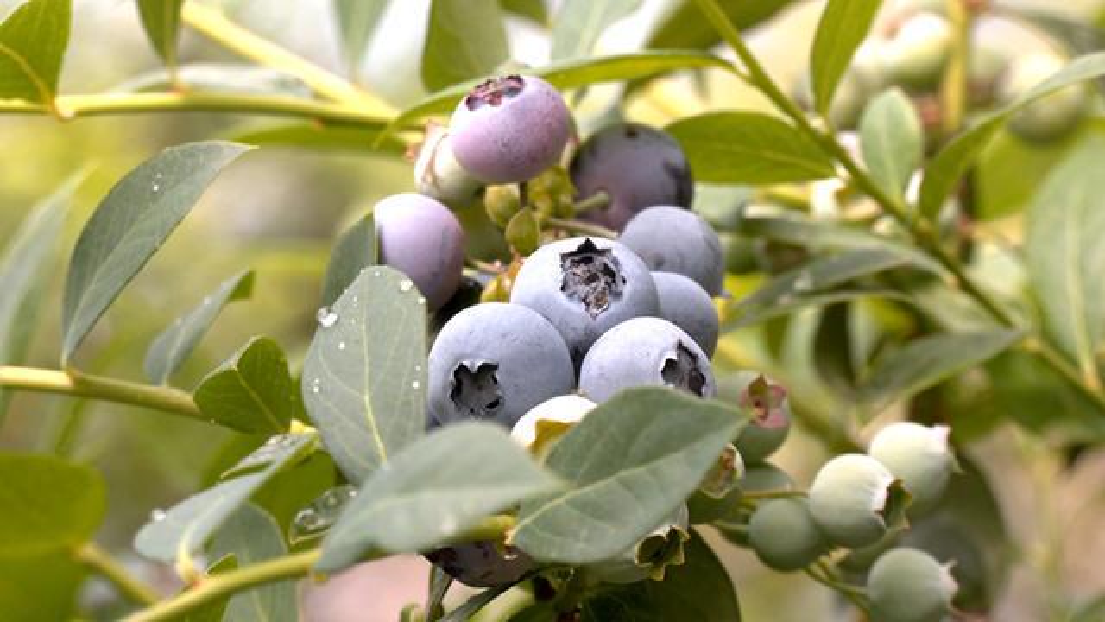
The blueberry at (496, 365) measures 15 mm across.
The pale purple blueberry at (586, 289) measures 16 mm across.
The unripe green blueberry at (855, 500) measures 11 mm across.
Along the camera's viewing axis, the unripe green blueberry at (855, 500) is 267 mm out.
